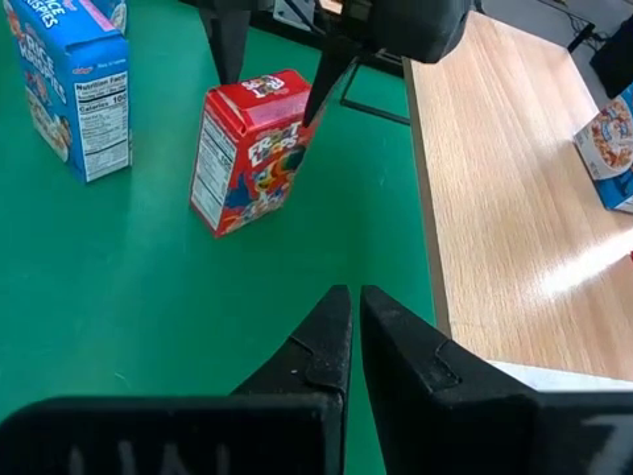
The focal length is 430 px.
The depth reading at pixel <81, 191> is 13.1in.
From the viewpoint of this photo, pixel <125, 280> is 12.1in away.
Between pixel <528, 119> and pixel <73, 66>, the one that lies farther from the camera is pixel <528, 119>.
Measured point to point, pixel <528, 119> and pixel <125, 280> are 12.9in apart.
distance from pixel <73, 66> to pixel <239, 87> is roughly 3.8in
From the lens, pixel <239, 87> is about 10.7in away.
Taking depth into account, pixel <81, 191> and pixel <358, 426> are 10.8in apart.
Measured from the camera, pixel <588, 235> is 10.7in away.
